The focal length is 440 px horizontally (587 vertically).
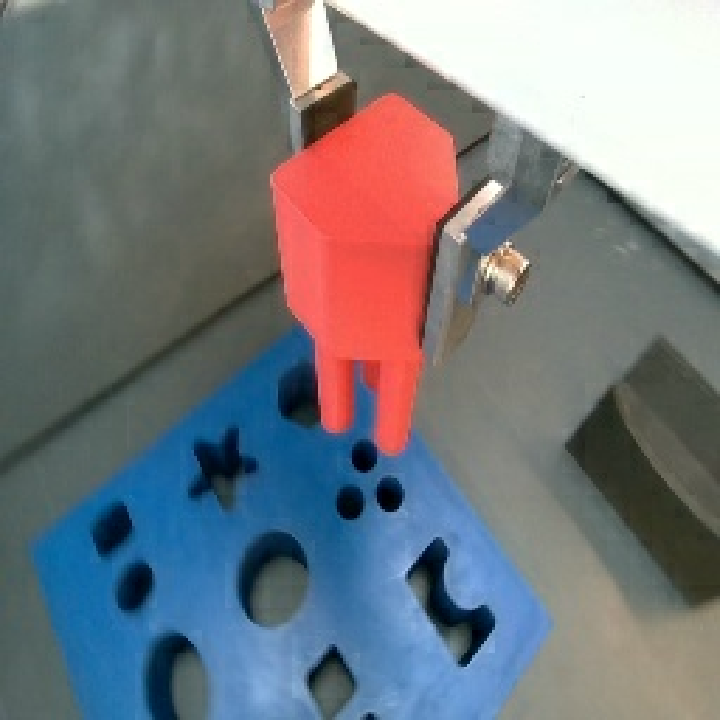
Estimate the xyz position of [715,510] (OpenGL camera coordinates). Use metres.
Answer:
(0.280, -0.085, -0.336)

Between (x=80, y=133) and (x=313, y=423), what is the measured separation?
244mm

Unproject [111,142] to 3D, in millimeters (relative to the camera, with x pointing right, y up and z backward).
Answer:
(-187, 129, -340)

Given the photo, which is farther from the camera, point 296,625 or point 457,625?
point 457,625

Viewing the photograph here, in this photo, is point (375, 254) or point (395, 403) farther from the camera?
point (395, 403)

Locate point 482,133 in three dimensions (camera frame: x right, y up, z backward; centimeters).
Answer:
(15.3, 20.2, -51.3)

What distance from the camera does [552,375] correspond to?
0.39 m

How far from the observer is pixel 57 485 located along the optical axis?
1.105ft

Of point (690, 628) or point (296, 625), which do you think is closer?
point (296, 625)

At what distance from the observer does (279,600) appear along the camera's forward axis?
305 millimetres

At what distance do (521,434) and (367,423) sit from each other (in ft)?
0.47

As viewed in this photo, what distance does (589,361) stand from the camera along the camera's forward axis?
15.67 inches

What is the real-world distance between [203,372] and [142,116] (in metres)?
0.16

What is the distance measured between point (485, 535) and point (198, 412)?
8.04 inches

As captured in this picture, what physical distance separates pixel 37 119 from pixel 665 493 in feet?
1.58

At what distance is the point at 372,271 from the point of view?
0.408 ft

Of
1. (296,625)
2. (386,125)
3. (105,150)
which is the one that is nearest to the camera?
(386,125)

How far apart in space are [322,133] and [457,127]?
40.9 cm

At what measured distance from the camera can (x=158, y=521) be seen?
0.28 metres

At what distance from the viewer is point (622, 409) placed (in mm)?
302

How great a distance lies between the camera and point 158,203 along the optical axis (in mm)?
363

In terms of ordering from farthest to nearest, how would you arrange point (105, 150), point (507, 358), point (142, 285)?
point (507, 358) → point (142, 285) → point (105, 150)

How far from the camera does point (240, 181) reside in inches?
15.41
